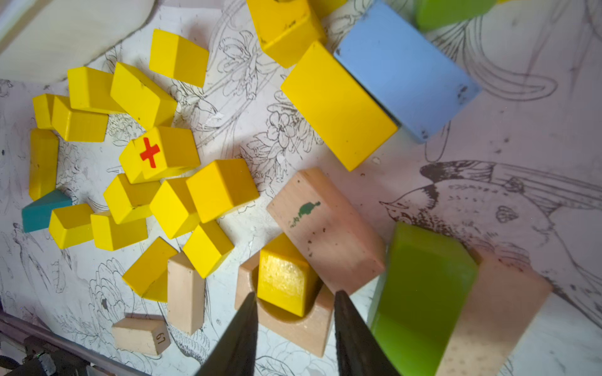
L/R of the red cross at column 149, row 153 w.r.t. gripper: Left.
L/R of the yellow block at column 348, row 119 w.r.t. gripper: Right.
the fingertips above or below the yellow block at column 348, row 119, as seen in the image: Below.
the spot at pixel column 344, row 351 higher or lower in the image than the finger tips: Lower.
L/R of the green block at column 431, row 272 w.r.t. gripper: Right.
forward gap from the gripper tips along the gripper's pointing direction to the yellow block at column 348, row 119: 4.8 centimeters.
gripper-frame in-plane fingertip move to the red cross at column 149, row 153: 10.5 centimeters to the left, 3.9 centimeters up.
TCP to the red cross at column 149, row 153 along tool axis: 8.1 centimeters.
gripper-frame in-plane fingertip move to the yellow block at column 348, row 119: 2.6 centimeters to the right, 6.7 centimeters up.
